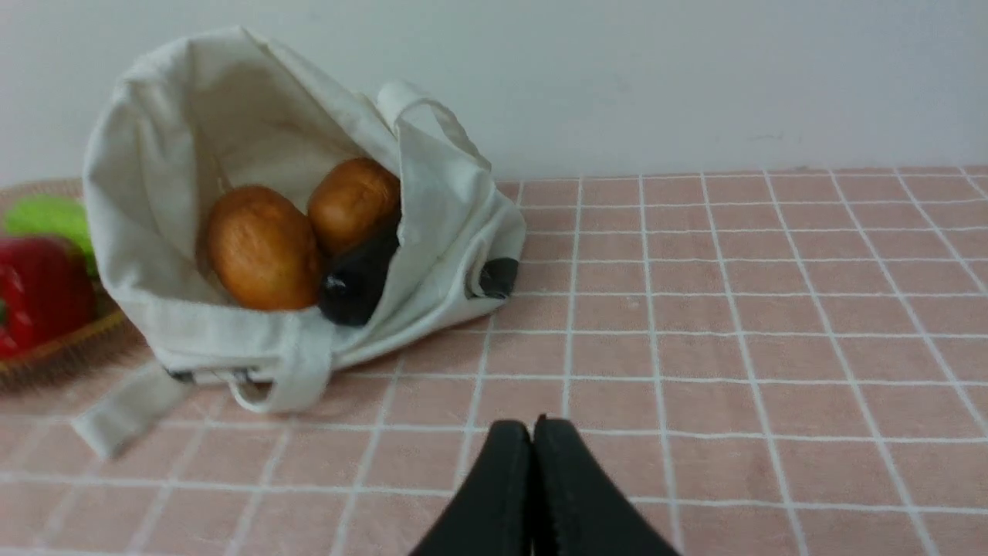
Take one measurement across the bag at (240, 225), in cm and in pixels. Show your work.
Real size ≈ 22.7 cm
Edges: (96, 258), (490, 168)
Size in pixels = √((490 − 96)² + (258 − 168)²) = 404 px
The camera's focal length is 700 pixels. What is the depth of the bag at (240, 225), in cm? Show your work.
Depth = focal length × real size / size in pixels = 700 × 22.7 / 404 = 39.3 cm
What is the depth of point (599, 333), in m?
0.425
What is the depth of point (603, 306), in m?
0.447
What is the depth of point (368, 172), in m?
0.458
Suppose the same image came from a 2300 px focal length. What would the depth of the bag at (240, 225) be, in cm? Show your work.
Depth = focal length × real size / size in pixels = 2300 × 22.7 / 404 = 129.2 cm
